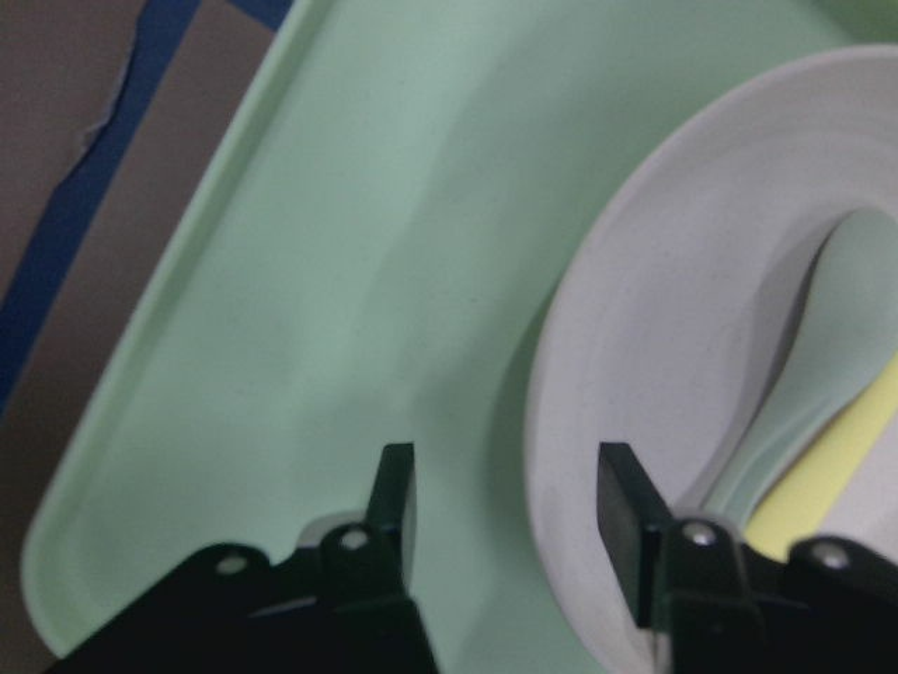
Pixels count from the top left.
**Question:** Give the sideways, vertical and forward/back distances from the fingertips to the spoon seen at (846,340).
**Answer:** right: 10.6 cm, up: 2.8 cm, forward: 5.0 cm

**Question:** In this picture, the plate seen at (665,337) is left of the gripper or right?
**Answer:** right

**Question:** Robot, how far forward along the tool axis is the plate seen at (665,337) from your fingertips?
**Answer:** roughly 4.2 cm

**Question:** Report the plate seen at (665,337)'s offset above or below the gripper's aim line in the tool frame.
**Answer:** up: 3.0 cm

